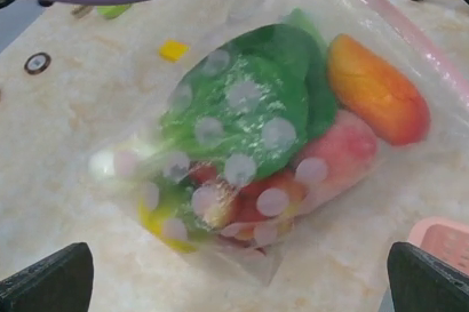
The actual length of the mango is close to 4.3 inches.
To grasp the mango, the gripper must open about 1.9 inches.
The camera is separated from the food by 15.1 inches.
The distance separating the food located at (260, 122) and the mango located at (380, 88) is roughly 4.1 inches.
